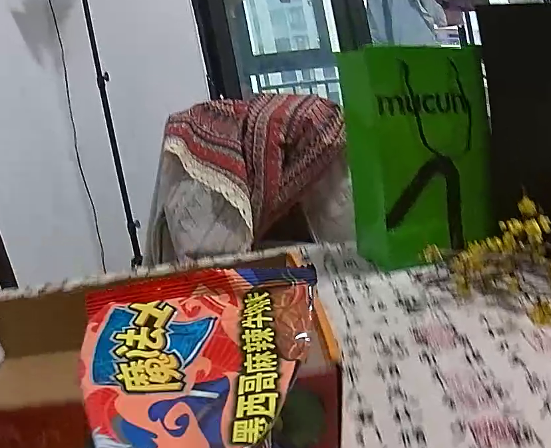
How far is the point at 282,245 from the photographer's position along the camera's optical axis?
126.7 centimetres

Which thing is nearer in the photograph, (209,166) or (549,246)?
(549,246)

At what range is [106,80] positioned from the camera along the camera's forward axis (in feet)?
5.578

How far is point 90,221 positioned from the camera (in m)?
1.983

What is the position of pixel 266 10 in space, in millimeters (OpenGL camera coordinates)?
(-6, 960, -2071)

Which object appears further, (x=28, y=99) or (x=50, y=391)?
(x=28, y=99)

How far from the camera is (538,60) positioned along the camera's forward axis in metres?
0.509

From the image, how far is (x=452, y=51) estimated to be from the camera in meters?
0.559

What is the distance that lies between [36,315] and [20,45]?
59.67 inches

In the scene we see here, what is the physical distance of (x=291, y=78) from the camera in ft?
7.185

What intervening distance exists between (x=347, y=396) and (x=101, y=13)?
1.773 metres

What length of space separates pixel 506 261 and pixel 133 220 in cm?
155.1

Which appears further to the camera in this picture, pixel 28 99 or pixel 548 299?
pixel 28 99

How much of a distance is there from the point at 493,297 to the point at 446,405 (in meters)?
0.208

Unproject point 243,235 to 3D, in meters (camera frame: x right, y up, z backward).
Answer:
(-0.073, -0.028, -1.133)

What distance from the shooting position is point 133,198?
5.949 feet

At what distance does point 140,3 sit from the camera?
5.771 ft

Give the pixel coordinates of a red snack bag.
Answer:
[191, 385]
